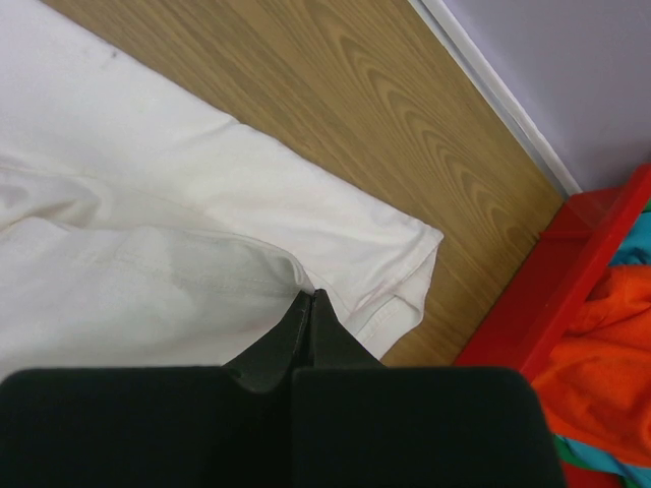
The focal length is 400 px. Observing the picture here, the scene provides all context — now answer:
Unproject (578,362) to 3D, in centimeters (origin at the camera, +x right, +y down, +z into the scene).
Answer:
(16.7, 7.8, 26.4)

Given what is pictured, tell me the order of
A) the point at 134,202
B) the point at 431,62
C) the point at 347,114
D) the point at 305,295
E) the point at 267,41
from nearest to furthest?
the point at 305,295
the point at 134,202
the point at 267,41
the point at 347,114
the point at 431,62

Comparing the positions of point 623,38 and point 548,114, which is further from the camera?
point 548,114

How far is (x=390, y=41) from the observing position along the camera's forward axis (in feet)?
0.963

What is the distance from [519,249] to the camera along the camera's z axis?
1.115 feet

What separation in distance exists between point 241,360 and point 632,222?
0.301 m

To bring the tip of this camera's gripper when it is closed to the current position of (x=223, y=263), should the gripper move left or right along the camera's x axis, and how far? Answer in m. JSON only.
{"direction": "left", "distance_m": 0.055}

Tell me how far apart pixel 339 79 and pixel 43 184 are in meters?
0.196

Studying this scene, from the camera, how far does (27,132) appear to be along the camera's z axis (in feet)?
0.715

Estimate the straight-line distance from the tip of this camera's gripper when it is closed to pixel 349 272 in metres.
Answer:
0.121

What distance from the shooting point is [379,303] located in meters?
0.289

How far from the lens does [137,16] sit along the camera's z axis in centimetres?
23.8

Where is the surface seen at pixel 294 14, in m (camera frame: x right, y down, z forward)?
(-0.023, -0.158, 0.270)

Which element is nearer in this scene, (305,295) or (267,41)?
(305,295)

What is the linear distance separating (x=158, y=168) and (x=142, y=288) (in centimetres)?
7.3

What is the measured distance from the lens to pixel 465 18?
1.025ft

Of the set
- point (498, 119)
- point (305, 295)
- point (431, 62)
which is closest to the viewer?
point (305, 295)

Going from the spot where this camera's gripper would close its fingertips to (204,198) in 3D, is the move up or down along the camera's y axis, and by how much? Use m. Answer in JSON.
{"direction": "up", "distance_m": 0.049}

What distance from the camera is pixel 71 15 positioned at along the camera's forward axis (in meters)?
0.227

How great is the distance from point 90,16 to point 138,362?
0.203m

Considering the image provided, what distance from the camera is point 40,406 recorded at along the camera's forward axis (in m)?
0.032

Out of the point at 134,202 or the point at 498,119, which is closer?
the point at 134,202

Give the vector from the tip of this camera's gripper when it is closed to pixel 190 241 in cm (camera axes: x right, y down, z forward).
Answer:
(-7.5, -2.2, 8.5)

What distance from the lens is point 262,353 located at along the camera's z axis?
8.8 centimetres

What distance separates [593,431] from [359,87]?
0.999 feet

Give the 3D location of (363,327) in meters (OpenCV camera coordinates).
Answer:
(0.026, 0.059, 0.289)

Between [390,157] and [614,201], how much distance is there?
165 millimetres
